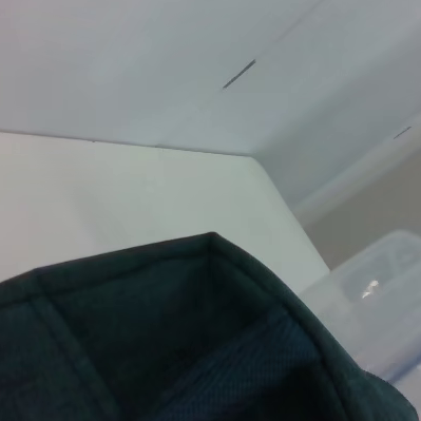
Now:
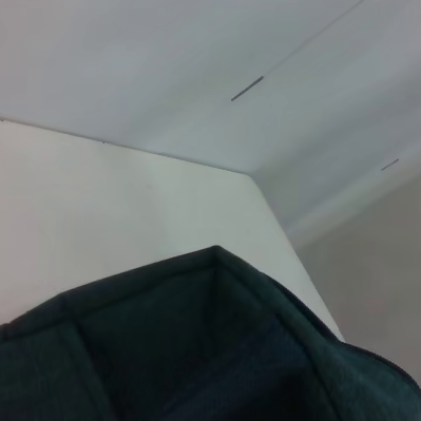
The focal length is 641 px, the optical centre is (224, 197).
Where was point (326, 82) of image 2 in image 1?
[323, 60]
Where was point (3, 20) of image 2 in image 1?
out of view
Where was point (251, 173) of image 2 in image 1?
[254, 154]
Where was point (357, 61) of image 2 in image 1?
[353, 36]
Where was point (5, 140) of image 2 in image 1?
out of view
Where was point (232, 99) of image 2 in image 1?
[224, 85]
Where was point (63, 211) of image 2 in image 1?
[51, 218]
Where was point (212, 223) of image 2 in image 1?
[213, 211]
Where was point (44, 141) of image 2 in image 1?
[29, 146]
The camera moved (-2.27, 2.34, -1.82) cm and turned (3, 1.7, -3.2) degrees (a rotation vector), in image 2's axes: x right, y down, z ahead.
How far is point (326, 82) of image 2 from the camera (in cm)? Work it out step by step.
Same point in image 1: (323, 60)
Lens distortion: small
Without the rotation = (323, 60) rotated by (-3, -1.7, 3.2) degrees = (309, 100)
Disparity in y = 100 - 82 = 18 px
Pixels from centre = 100 - 197 = -97 px
Depth = (focal length * move down - pixels from centre * move ahead) / disparity = (641 * 2.34 - (-97) * (-1.82)) / 18 = (1499.94 - 176.54) / 18 = 1323.4 / 18 = 73.5 cm
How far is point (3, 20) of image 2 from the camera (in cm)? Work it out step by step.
Same point in image 1: out of view, so can't triangulate
Estimated depth ~ 41.2 cm
